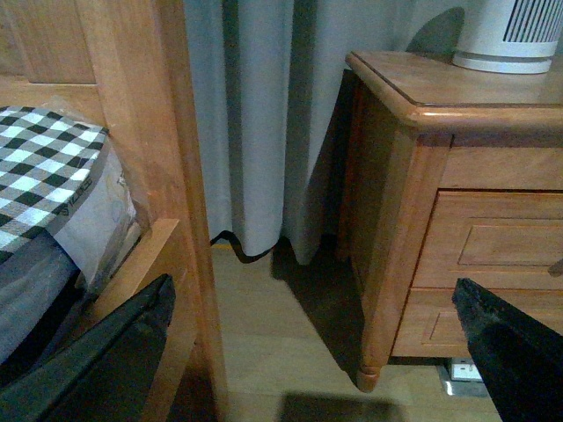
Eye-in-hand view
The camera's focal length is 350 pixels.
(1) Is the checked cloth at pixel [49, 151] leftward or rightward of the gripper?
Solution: left
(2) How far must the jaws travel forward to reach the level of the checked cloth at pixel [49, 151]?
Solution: 159 mm
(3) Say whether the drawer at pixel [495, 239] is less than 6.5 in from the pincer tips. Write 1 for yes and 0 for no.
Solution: 0
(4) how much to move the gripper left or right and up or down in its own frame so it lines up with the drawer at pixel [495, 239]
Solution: 247 mm to the right, 163 mm down
